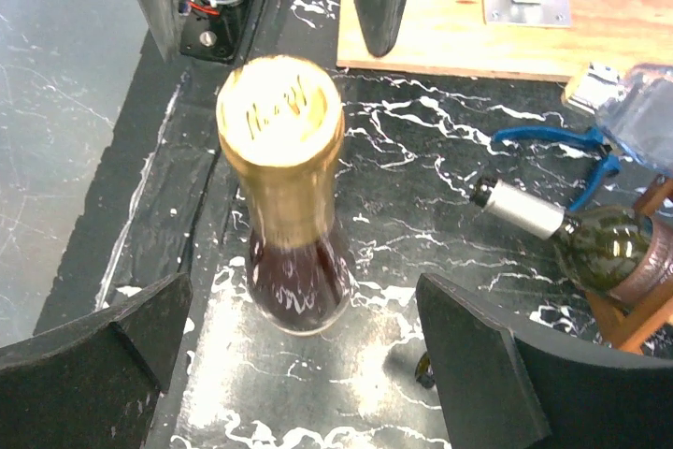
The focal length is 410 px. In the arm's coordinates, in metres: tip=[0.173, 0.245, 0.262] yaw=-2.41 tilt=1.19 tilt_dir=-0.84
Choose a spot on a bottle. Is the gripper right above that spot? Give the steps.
Bottle: at (279, 98)
Spot straight below the gripper: (299, 329)
Gap right in the picture ~ -0.005 m
Gap up in the picture ~ 0.026 m
Picture right, in the arm's axes = (cos(yaw), sin(yaw)) = (cos(-2.41), sin(-2.41)) = (-0.744, -0.668)
Picture up, in the arm's axes = (-sin(yaw), cos(yaw)) = (0.668, -0.744)
Move = gap right * picture right + gap up * picture up = -0.005 * (-0.744, -0.668) + 0.026 * (0.668, -0.744) = (0.021, -0.016) m
Goal = tip + move = (0.173, 0.245) + (0.021, -0.016) = (0.194, 0.229) m
Length of the move = sqrt(0.021**2 + (-0.016)**2) = 0.026 m
Lined up (within 0.02 m)? 0.026 >= 0.02, so no
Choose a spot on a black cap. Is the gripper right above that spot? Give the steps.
Black cap: at (487, 181)
Spot straight below the gripper: (299, 329)
Gap right in the picture ~ 0.156 m
Gap up in the picture ~ 0.110 m
Picture right, in the arm's axes = (cos(yaw), sin(yaw)) = (cos(-2.41), sin(-2.41)) = (-0.744, -0.668)
Picture up, in the arm's axes = (-sin(yaw), cos(yaw)) = (0.668, -0.744)
Move = gap right * picture right + gap up * picture up = 0.156 * (-0.744, -0.668) + 0.110 * (0.668, -0.744) = (-0.043, -0.186) m
Goal = tip + move = (0.173, 0.245) + (-0.043, -0.186) = (0.130, 0.059) m
Length of the move = sqrt((-0.043)**2 + (-0.186)**2) = 0.191 m
Lined up (within 0.02 m)? 0.191 >= 0.02, so no
